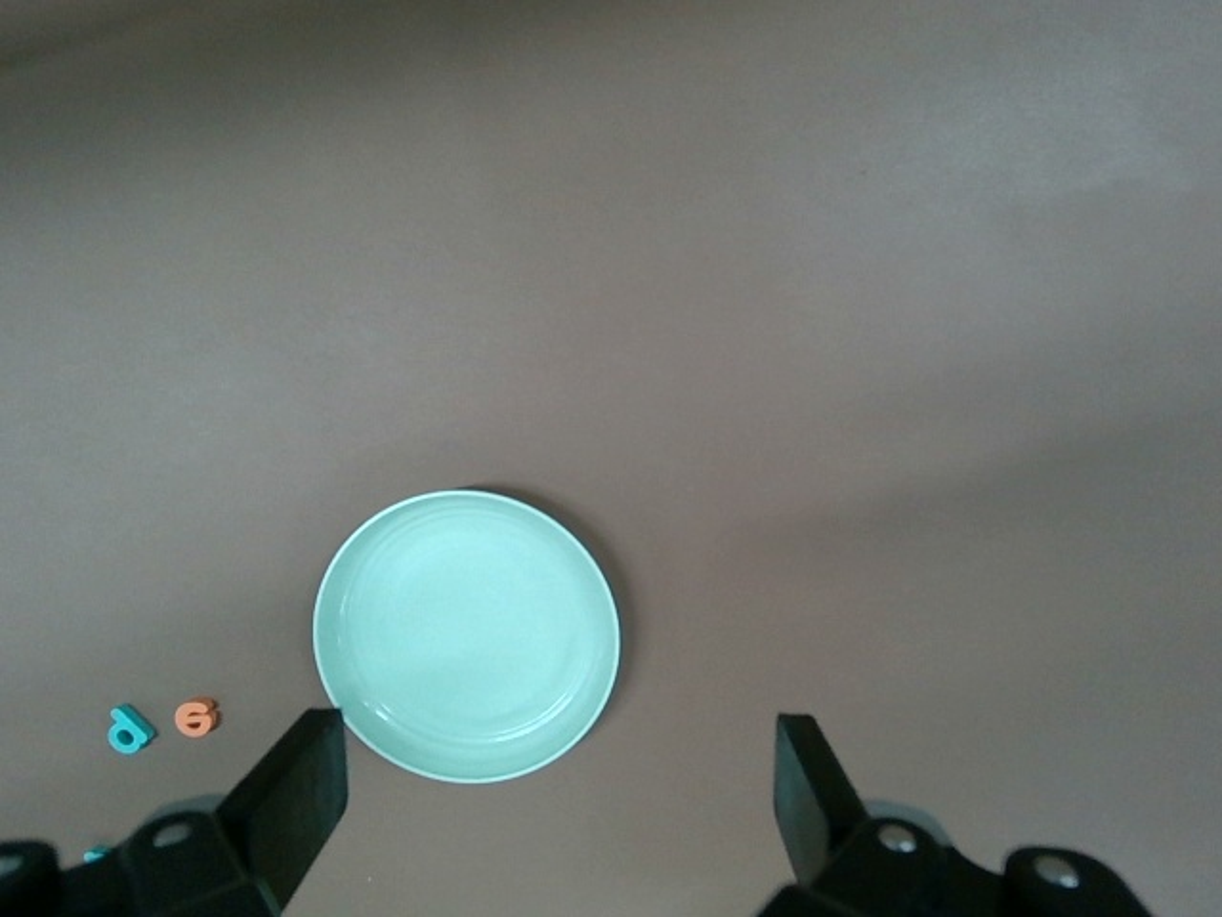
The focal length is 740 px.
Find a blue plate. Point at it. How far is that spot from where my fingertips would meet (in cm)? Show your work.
Where the fingertips would meet: at (566, 730), depth ≈ 16.4 cm
Blue plate: at (468, 625), depth ≈ 49.8 cm
Ahead = object depth - fingertip depth = 49.8 - 16.4 = 33.4 cm
Right of the fingertips ≈ -8.8 cm
Down from the fingertips ≈ 5.1 cm
Distance = √(ahead² + right² + down²) = √(33.4² + (-8.8)² + 5.1²) = 34.9 cm
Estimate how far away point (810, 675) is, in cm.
50.3
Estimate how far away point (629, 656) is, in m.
0.503
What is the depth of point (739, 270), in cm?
46.6
